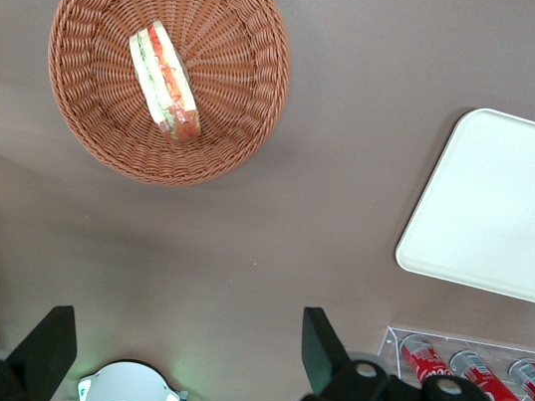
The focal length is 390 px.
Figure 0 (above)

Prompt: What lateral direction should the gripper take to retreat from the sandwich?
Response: right

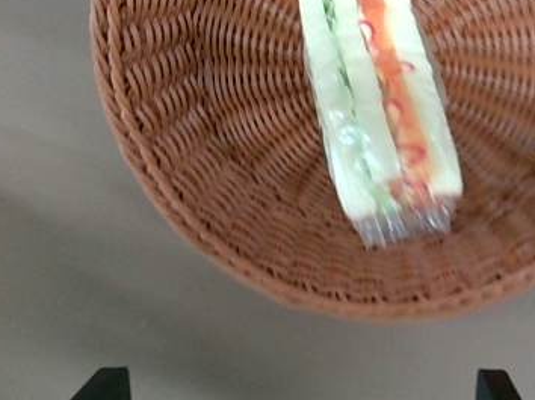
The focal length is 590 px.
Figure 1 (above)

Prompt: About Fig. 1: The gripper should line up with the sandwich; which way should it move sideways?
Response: right

